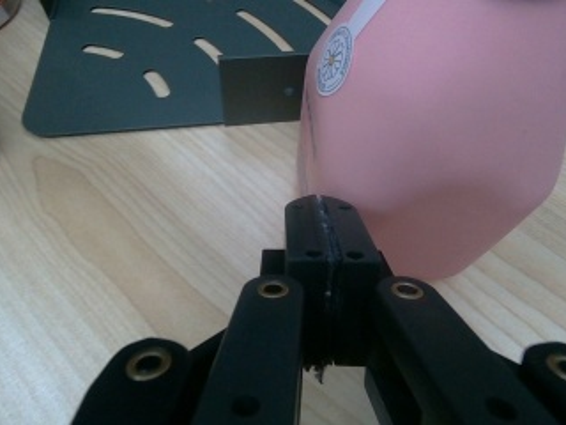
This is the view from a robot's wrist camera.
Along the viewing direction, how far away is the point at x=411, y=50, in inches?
3.2
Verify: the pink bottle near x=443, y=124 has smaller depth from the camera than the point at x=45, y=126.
yep
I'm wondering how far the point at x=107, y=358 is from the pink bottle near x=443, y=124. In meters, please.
0.131
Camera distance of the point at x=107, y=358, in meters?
0.136
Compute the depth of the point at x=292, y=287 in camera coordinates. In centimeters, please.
7.4
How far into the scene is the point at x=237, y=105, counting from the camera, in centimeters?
18.8
